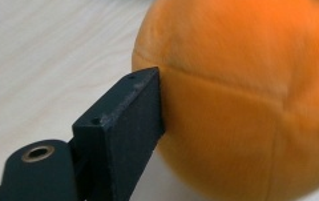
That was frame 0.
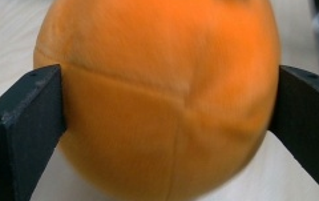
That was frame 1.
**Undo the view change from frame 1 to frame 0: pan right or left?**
Right.

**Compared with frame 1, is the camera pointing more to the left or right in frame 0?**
Left.

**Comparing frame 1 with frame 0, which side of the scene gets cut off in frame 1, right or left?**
Left.

